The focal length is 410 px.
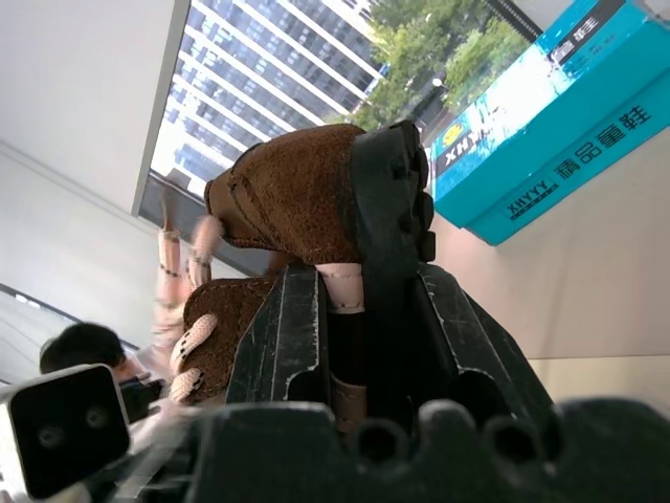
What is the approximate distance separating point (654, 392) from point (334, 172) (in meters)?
0.248

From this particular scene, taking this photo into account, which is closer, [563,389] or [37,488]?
[37,488]

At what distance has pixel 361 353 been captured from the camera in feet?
0.271

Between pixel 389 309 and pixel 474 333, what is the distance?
0.060ft

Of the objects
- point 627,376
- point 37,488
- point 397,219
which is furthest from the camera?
point 627,376

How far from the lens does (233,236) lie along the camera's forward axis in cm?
10.8

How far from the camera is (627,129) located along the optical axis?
36.4 centimetres

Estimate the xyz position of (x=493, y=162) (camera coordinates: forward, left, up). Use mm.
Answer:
(403, -159, 85)

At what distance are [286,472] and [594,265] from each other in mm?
362

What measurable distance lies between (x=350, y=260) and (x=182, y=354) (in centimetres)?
7.2

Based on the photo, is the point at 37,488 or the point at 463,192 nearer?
the point at 37,488

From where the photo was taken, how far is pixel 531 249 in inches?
16.48

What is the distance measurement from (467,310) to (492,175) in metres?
0.375

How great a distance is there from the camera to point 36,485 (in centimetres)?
13.1

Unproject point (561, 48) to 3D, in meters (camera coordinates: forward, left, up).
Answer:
(0.399, -0.224, 0.195)

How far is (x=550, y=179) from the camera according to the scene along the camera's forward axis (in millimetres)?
405

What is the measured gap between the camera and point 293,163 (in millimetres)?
93

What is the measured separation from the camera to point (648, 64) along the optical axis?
328mm

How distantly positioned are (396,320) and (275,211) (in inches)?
1.40

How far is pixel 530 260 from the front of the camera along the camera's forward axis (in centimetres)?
41.1

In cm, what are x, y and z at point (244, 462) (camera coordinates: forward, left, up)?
(5.2, 1.1, -2.7)

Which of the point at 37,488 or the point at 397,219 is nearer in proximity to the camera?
the point at 397,219

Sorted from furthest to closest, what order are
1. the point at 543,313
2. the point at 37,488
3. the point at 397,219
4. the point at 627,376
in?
the point at 543,313
the point at 627,376
the point at 37,488
the point at 397,219
